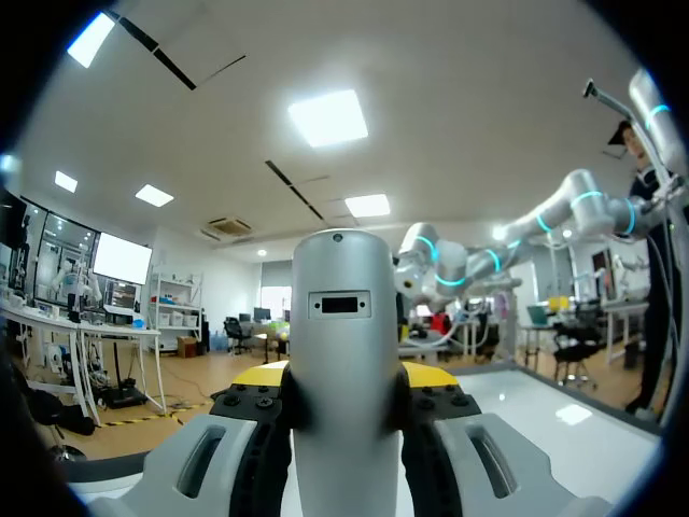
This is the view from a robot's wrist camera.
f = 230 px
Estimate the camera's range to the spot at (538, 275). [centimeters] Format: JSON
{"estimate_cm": 385.9}

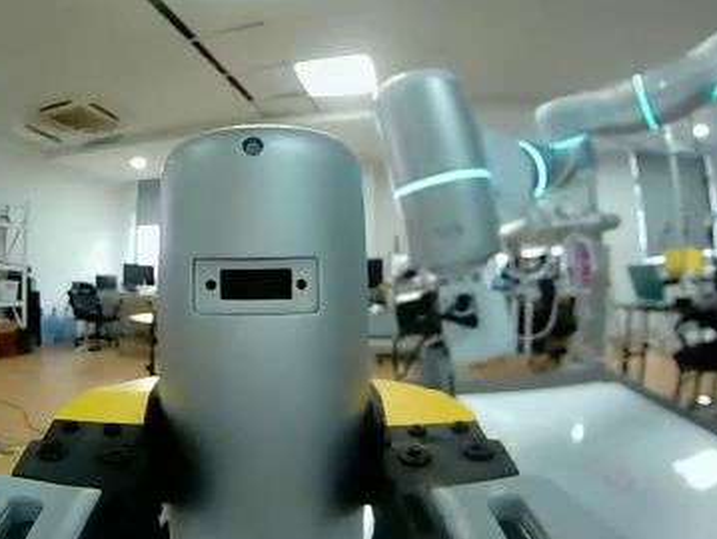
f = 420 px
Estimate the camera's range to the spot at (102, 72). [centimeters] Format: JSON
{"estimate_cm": 268.7}

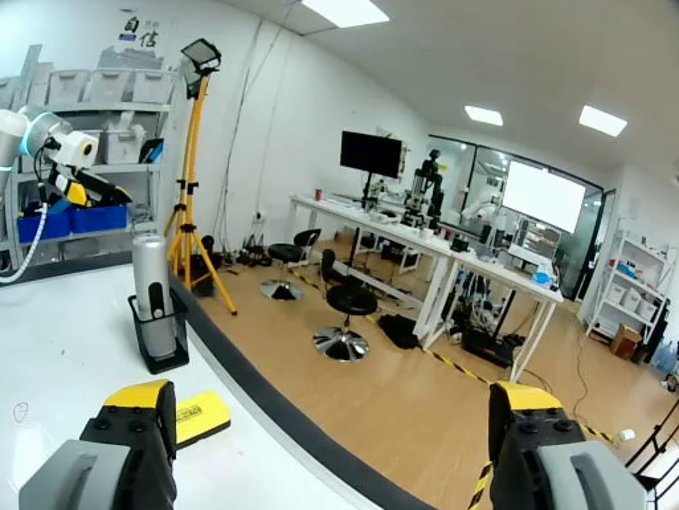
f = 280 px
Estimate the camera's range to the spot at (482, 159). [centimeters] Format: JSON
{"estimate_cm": 485.7}

